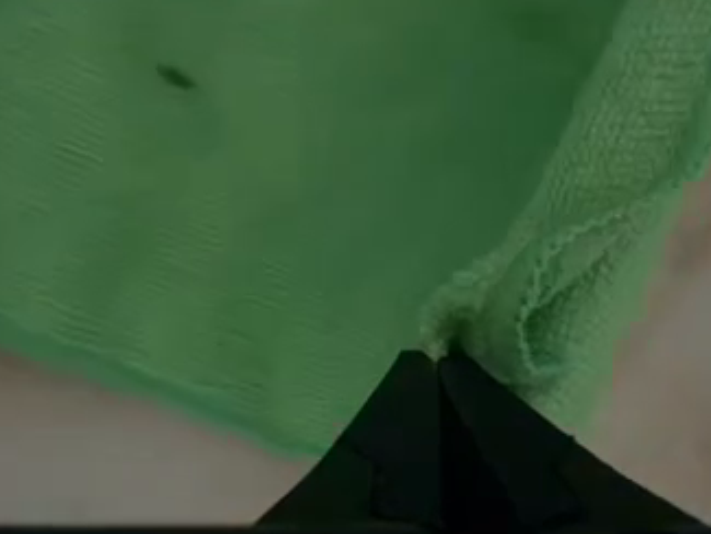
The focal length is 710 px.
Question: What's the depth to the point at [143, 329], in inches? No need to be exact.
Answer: around 7 in

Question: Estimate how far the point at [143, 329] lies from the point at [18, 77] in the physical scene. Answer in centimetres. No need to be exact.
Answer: around 6 cm

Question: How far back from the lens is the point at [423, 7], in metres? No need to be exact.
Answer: around 0.20 m

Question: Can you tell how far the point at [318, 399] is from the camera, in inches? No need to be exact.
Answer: around 8 in

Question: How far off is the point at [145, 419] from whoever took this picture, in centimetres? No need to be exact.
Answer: around 18 cm

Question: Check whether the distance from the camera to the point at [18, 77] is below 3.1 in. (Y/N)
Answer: N

